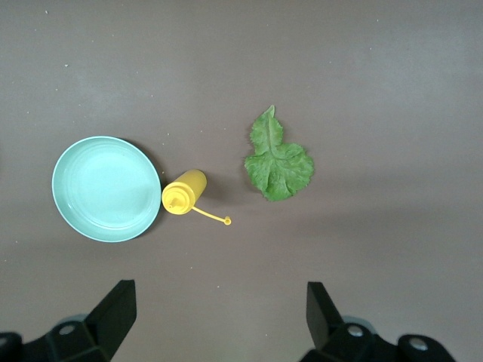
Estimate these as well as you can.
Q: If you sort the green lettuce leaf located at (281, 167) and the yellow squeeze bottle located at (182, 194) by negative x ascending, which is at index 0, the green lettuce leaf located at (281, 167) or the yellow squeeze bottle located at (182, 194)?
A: The green lettuce leaf.
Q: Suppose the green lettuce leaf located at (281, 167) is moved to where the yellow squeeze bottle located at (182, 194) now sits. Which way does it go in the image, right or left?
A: Left.
